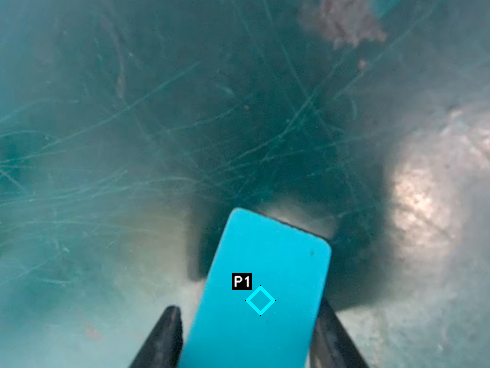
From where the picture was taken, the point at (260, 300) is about 8 centimeters away.
